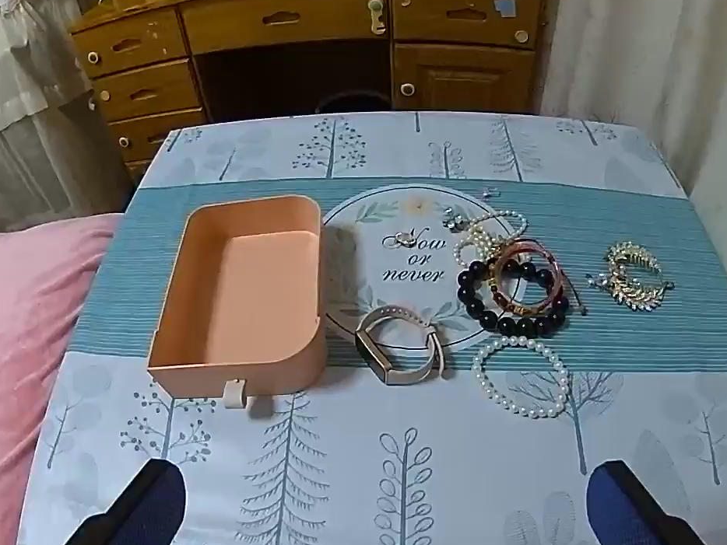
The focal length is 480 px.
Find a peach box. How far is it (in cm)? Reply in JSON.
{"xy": [237, 330], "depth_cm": 39.6}
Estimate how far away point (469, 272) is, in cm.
40.4
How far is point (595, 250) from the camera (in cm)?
43.1
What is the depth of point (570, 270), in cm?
41.8
